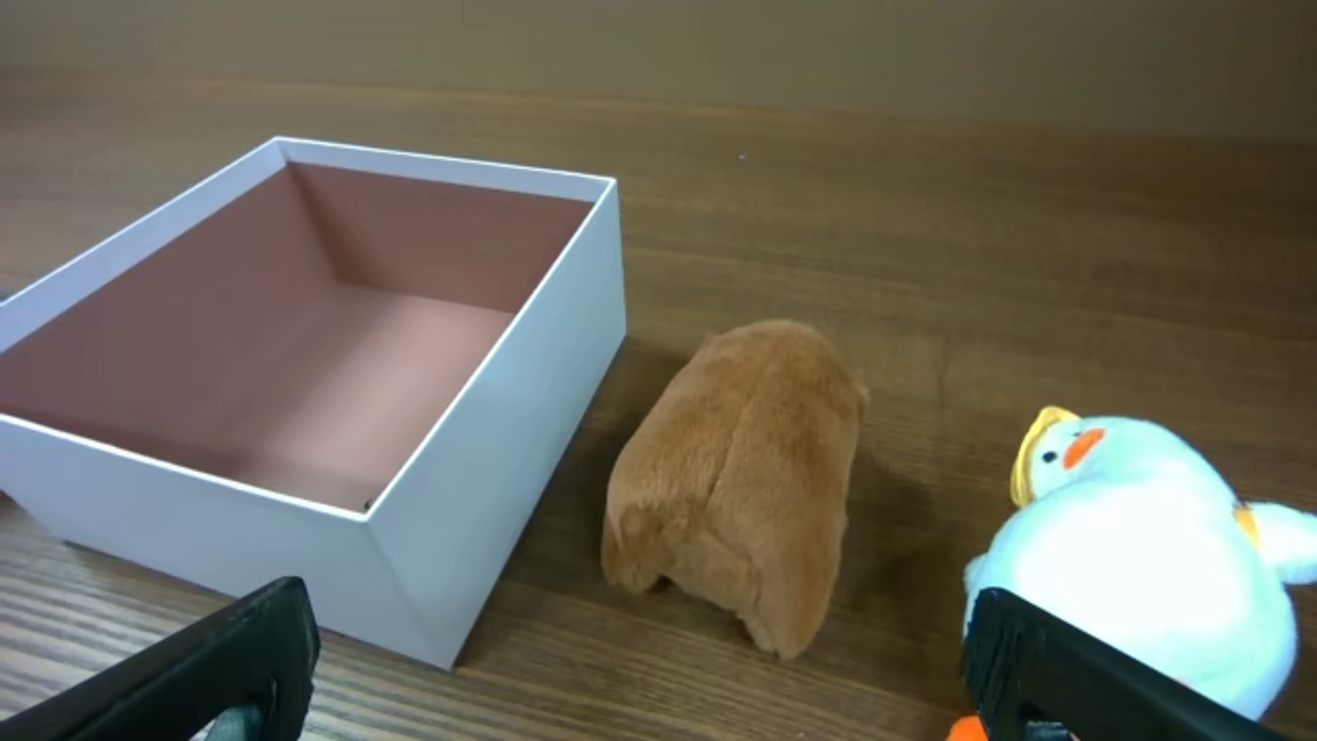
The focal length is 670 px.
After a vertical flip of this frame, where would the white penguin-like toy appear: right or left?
right
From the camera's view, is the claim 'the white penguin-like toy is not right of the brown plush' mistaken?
yes
